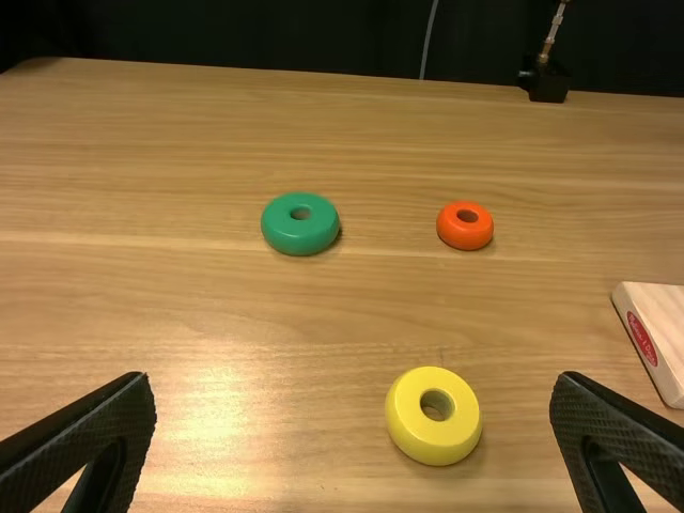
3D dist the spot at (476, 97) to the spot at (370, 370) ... 43.3 cm.
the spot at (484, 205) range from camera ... 36.6 cm.
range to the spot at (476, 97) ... 54.0 cm.
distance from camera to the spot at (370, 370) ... 24.0 cm.
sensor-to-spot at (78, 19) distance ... 56.1 cm.
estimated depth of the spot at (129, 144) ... 40.3 cm.
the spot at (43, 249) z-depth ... 29.4 cm.
